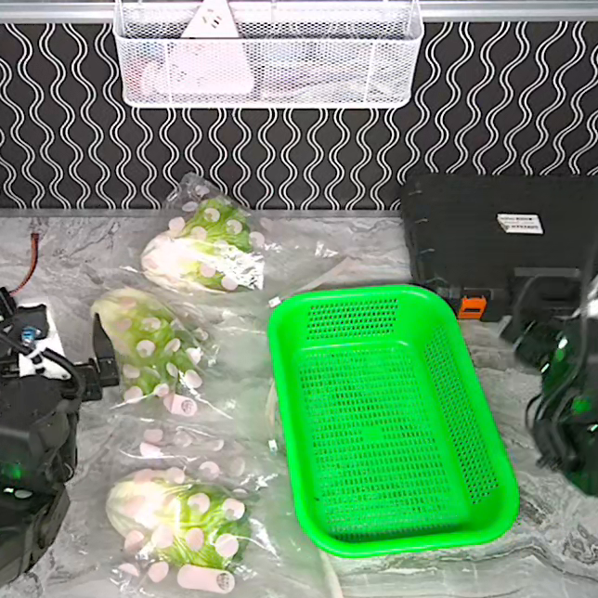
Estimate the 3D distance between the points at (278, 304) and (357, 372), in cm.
16.5
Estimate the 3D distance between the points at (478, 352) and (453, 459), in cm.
19.3
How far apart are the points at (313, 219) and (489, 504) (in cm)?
58.4
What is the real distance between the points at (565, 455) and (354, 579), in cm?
31.6
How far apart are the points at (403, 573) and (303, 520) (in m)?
0.159
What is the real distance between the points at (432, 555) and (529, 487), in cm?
17.1
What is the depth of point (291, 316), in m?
1.007
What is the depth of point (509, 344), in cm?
85.2
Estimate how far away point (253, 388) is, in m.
1.018
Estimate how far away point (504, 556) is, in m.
0.864
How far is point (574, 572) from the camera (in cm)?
84.9
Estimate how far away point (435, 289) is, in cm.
102.4
